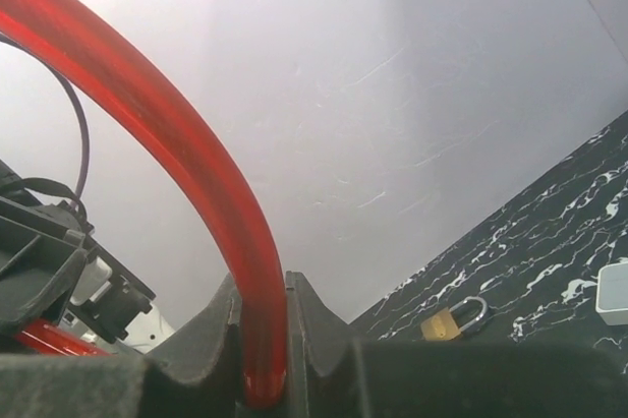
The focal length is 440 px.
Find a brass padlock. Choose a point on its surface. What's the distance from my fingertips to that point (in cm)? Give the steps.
Where the fingertips would meet: at (269, 278), depth ≈ 14.9 cm
Brass padlock: at (440, 329), depth ≈ 63.2 cm
Forward = object depth - fingertip depth = 63.2 - 14.9 = 48.3 cm
Right of the fingertips ≈ 24.0 cm
Down from the fingertips ≈ 13.5 cm
Distance = sqrt(forward^2 + right^2 + down^2) = sqrt(48.3^2 + 24.0^2 + 13.5^2) = 55.6 cm
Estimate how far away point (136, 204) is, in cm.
82.9
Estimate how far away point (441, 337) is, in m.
0.616
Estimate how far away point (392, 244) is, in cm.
86.1
